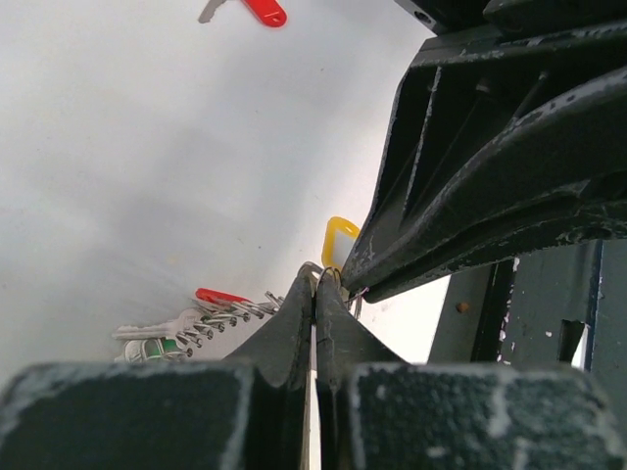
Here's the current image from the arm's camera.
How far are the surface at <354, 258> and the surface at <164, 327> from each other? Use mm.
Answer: 131 millimeters.
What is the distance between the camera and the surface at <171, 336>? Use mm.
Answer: 229 millimeters.
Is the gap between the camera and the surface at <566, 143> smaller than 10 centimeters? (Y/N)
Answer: Y.
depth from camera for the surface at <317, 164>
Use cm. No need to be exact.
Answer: 29 centimeters.
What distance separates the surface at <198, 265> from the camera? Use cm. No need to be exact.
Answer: 25 centimeters.
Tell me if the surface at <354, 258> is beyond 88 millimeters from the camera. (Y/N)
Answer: Y.
